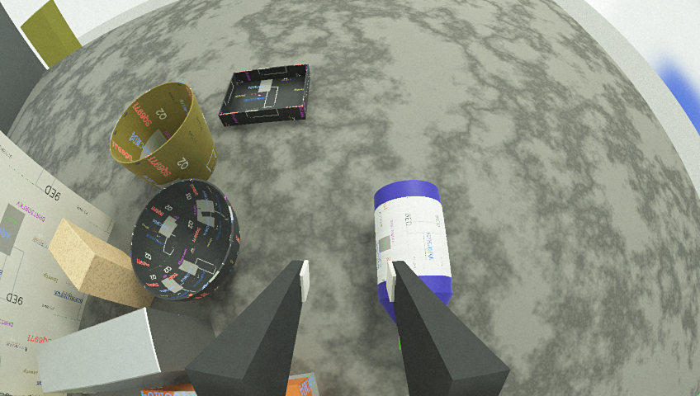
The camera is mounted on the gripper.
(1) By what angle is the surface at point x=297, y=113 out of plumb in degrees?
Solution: 0
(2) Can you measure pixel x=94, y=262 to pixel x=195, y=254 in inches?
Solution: 4.3
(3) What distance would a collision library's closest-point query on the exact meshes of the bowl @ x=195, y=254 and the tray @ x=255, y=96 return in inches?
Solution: 4.4
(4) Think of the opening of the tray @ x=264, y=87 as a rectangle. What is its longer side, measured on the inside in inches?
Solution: 4.2
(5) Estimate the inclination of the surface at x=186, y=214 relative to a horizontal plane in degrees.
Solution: 49
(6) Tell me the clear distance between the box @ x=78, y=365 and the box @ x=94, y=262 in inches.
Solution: 1.2
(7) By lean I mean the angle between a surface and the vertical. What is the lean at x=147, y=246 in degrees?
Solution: 19
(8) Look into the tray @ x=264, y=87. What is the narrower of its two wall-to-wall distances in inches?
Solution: 3.2
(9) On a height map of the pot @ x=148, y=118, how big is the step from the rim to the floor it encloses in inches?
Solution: 3.5
